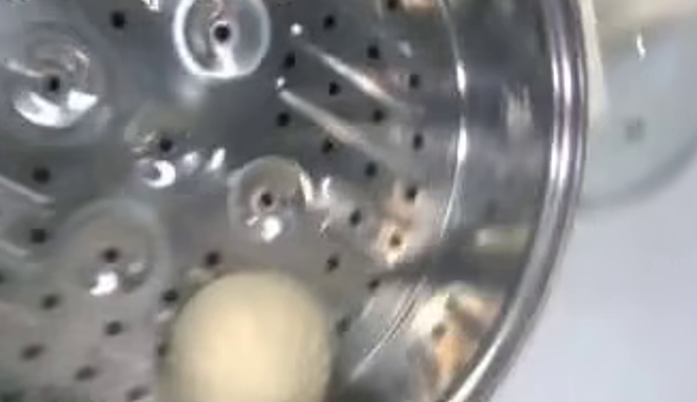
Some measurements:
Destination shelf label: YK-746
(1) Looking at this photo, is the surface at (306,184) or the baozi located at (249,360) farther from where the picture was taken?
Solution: the surface at (306,184)
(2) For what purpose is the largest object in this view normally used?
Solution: It is normally used for cooking food with steam.
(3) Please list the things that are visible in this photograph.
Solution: Perforated metal steamer, cream-coloured bun-like item, pale rounded object, whitish surface
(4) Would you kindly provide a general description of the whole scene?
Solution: A shiny metal steamer with a perforated base fills most of the view, and a smooth, rounded, cream-coloured item resembling a bun rests inside it. Several clear, ring-like spots surround some of the holes, and the metal shows bright reflections. A pale, rounded object and a plain whitish surface are visible beyond the rim on the right.
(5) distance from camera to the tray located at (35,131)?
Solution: 263 mm
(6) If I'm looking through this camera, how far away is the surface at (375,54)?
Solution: 321 mm
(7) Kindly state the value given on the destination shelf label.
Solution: YK-746
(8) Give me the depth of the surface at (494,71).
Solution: 306 mm
